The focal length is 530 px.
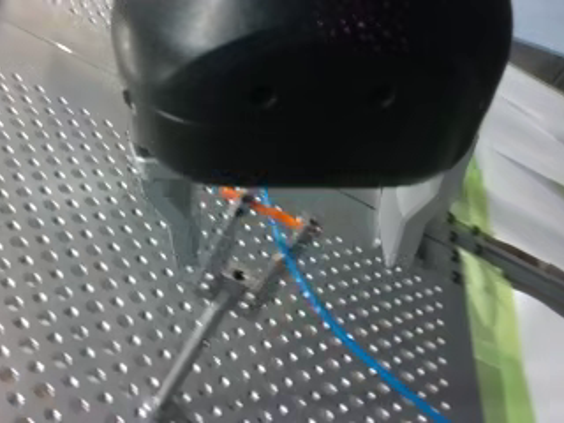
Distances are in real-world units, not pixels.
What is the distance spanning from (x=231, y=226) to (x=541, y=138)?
84.5cm

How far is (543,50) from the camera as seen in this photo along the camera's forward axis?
1103 millimetres

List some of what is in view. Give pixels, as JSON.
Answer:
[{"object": "blue cable", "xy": [332, 325]}]

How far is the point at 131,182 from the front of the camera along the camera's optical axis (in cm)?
41.0

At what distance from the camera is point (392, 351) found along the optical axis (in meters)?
0.406

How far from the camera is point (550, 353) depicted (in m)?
0.492

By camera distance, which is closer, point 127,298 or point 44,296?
point 44,296

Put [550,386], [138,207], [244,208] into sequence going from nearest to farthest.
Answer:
[244,208], [138,207], [550,386]

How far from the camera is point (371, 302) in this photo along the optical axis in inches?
17.12

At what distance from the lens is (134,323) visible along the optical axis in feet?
1.070

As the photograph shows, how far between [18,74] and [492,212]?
0.511 metres

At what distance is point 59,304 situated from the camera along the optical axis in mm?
313

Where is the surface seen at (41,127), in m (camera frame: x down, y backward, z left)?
(-0.065, -0.409, 0.186)

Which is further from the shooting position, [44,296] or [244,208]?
[44,296]

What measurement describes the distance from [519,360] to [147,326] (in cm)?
32.2

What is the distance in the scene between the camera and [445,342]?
44.0 centimetres

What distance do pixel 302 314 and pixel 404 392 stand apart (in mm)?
90

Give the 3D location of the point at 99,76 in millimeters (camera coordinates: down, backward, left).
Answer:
(-123, -484, 166)
